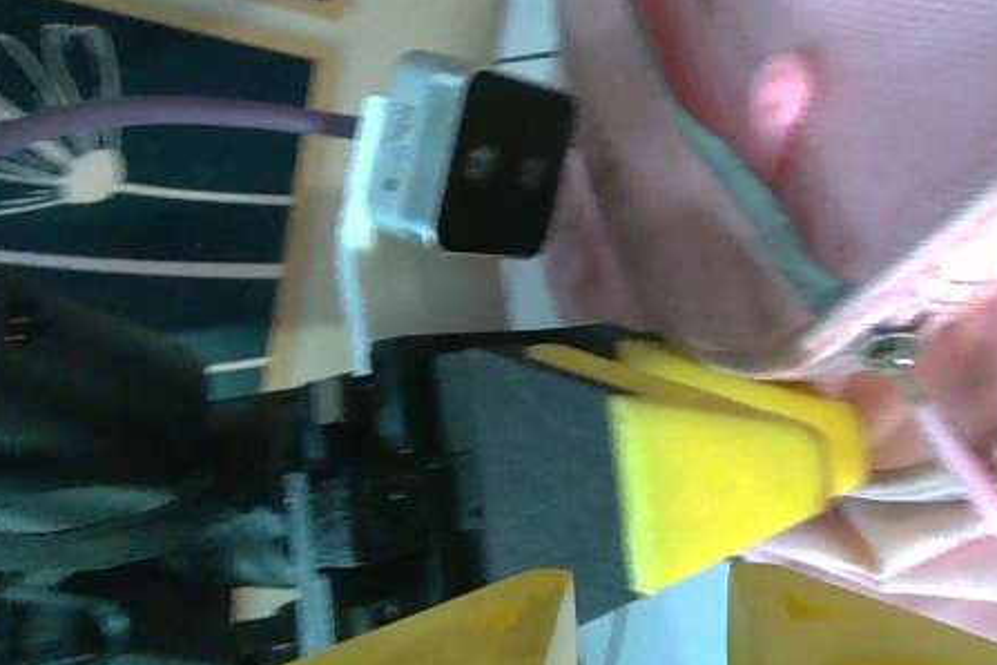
the zipper slider offset left or right of the gripper: Right 5 cm.
the bag located at (x=953, y=34) offset left or right of the gripper: Right 6 cm.
remaining end effector advance to the bag located at (x=953, y=34): 10 cm.
gripper advance to level with the zipper slider: 8 cm.
